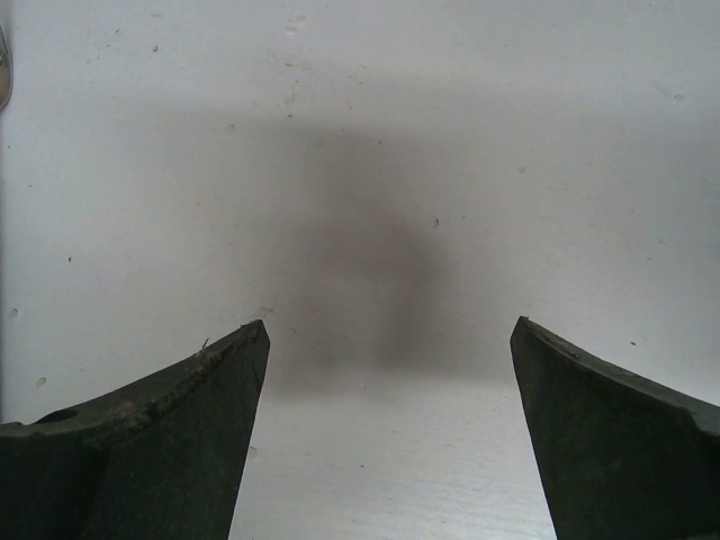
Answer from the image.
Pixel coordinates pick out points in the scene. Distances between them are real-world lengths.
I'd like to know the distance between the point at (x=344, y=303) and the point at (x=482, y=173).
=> around 8.3 cm
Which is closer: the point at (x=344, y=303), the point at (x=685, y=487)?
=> the point at (x=685, y=487)
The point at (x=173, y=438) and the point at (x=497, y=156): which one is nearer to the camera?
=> the point at (x=173, y=438)
